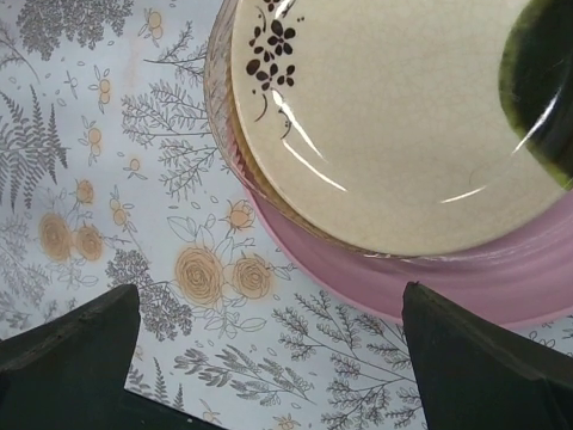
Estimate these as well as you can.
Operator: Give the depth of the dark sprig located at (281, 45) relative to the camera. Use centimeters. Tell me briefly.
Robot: The dark sprig located at (281, 45) sits about 21.1 cm away.
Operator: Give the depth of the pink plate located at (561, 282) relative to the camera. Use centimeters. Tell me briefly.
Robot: The pink plate located at (561, 282) sits about 19.0 cm away.
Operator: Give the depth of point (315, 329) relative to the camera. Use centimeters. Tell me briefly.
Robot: Point (315, 329) sits about 27.4 cm away.
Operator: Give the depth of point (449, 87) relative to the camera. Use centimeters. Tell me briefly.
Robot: Point (449, 87) sits about 18.0 cm away.
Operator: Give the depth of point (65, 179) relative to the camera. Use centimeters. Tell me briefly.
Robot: Point (65, 179) sits about 35.7 cm away.
